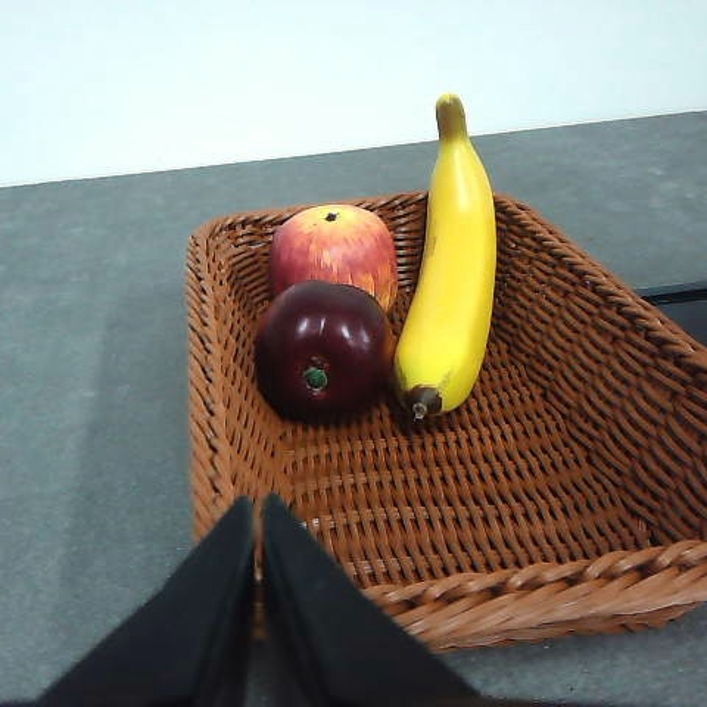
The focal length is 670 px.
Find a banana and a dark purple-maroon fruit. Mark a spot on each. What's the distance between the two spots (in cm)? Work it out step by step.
Banana: pixel (442, 345), depth ≈ 29.6 cm
Dark purple-maroon fruit: pixel (324, 345), depth ≈ 29.0 cm
Gap across the image ≈ 5.3 cm
Depth gap = 29.6 − 29.0 = 0.6 cm
Straight-line distance = √(gap across the image² + depth gap²) = √(5.3² + 0.6²) = 5.3 cm
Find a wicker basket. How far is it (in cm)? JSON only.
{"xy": [550, 508], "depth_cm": 26.6}
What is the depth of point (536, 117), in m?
0.720
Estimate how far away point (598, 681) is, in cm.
21.4
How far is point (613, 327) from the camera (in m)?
0.292
